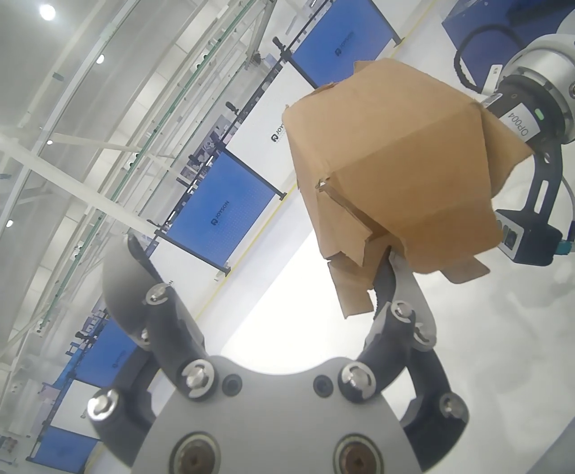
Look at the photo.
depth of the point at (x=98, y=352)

344.7 centimetres.

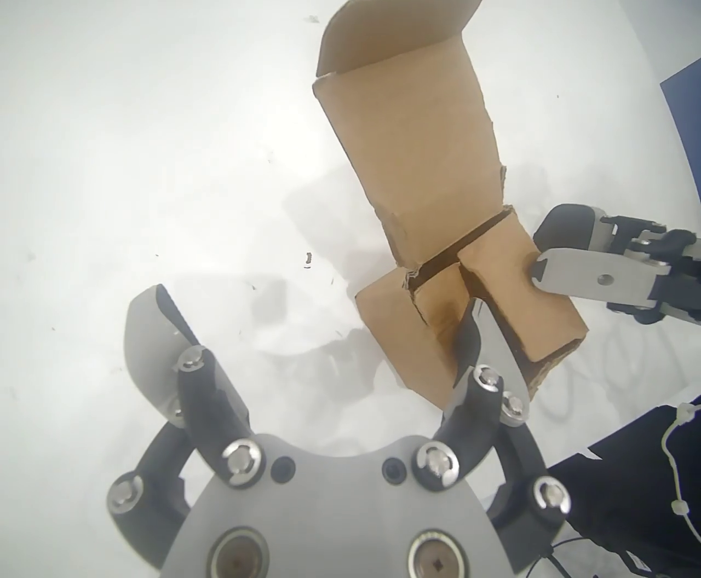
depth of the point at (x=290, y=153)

19.5 centimetres.

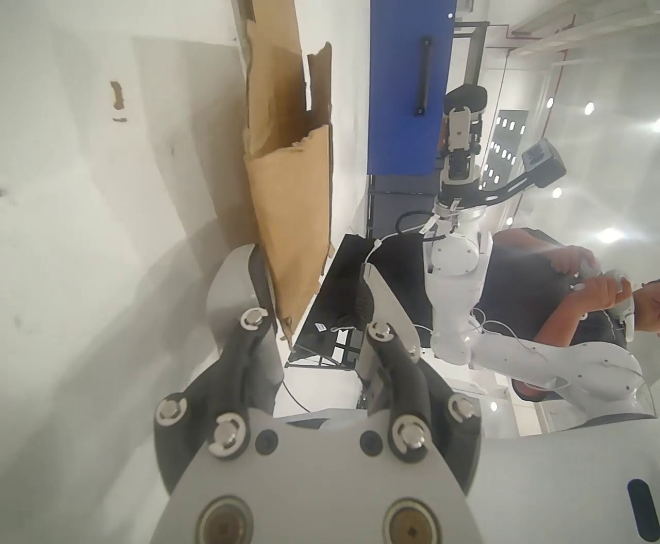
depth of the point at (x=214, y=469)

5.3 centimetres.

